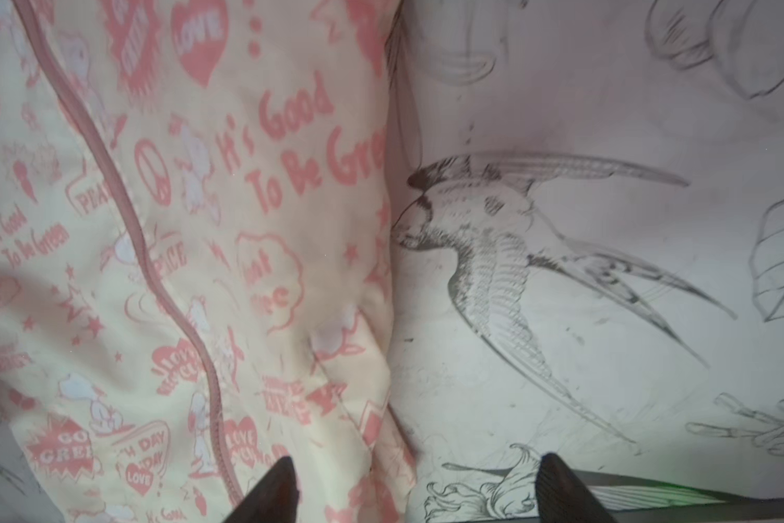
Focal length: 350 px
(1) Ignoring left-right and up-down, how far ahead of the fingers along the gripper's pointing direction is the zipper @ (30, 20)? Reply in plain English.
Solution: 16.1 cm from the fingertips.
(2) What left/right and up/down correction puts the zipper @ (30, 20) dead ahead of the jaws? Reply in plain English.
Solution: 20.9 cm to the left and 11.9 cm up, roughly.
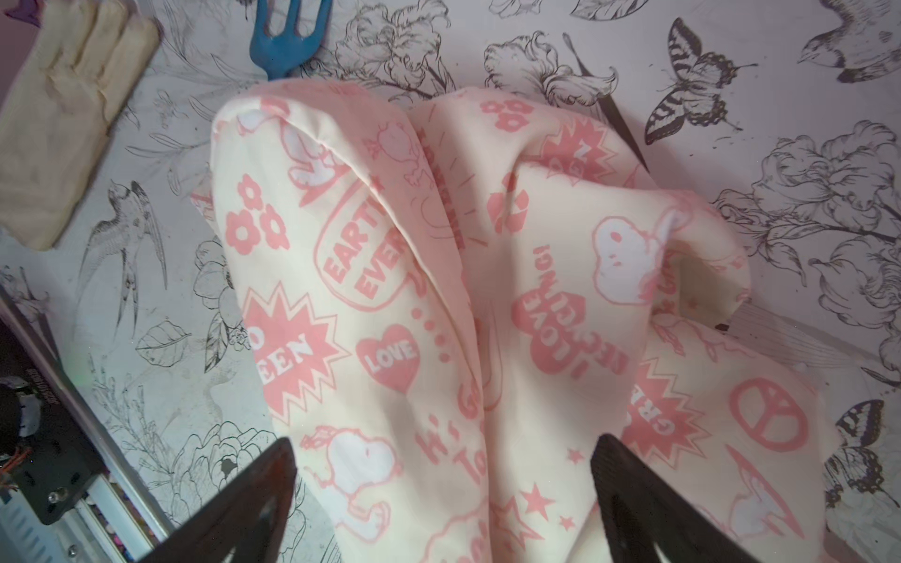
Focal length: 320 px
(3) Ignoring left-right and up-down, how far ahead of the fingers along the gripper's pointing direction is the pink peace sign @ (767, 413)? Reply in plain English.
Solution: 5.0 cm from the fingertips.
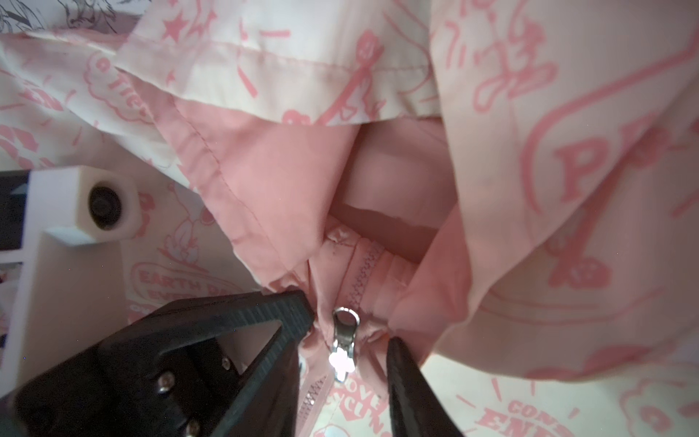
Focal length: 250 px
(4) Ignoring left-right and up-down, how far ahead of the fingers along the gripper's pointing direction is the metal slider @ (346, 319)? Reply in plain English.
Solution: 1.4 cm from the fingertips.
